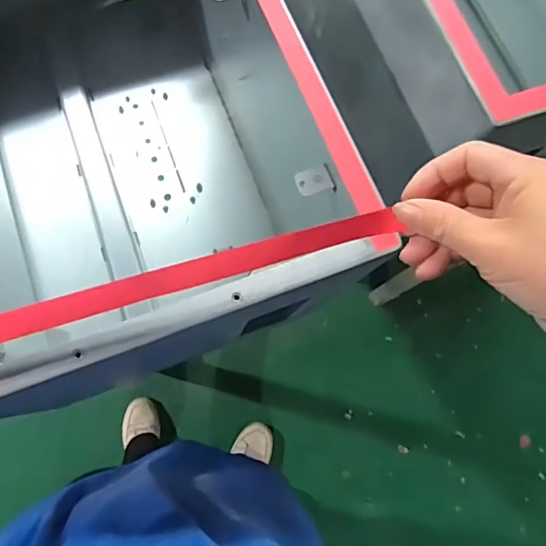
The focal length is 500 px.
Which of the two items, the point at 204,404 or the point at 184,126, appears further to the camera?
the point at 204,404

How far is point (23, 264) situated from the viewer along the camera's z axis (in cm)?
54.9

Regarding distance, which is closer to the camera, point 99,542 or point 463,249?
point 463,249

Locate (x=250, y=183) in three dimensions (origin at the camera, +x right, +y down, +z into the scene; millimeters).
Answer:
(-32, -118, 630)

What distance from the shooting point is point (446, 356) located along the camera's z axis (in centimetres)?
135.5

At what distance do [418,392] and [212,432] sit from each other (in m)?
0.52

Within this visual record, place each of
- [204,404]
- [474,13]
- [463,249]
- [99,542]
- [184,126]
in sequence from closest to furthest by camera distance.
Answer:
[463,249] → [99,542] → [184,126] → [474,13] → [204,404]

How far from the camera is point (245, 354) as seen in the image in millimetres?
1273

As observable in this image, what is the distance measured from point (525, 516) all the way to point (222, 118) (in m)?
1.14

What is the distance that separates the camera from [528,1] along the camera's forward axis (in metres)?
0.69

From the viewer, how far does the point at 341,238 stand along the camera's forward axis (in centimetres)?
27.9

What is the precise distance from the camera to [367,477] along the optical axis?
1.31 m

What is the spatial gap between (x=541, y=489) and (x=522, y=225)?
1.25 m

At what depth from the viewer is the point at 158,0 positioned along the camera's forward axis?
69.4 centimetres

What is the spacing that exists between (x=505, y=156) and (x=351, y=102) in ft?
0.99

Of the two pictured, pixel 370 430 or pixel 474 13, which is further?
pixel 370 430

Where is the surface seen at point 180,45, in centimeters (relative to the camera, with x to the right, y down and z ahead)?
(-14.8, -36.2, 74.5)

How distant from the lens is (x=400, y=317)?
137.4 cm

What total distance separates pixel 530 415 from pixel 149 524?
1138 mm

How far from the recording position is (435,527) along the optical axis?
1298 mm

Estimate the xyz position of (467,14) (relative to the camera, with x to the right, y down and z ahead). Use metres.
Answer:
(0.301, -0.411, 0.779)

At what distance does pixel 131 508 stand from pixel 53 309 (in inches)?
8.55

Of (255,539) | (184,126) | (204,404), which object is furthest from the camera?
(204,404)
